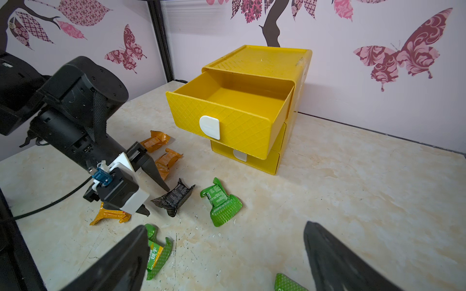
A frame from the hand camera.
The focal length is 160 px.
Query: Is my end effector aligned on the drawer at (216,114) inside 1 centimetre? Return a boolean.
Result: false
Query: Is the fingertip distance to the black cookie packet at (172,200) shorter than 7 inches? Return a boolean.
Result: false
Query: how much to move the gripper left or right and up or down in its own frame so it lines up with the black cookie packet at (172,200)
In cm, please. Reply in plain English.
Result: To center the black cookie packet at (172,200) on the tool axis, the gripper moves 11.9 centimetres to the left and 17.4 centimetres down.
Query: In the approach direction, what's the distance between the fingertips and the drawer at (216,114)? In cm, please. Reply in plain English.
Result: The drawer at (216,114) lies ahead of the gripper tips, along the gripper axis, by 16.8 centimetres.
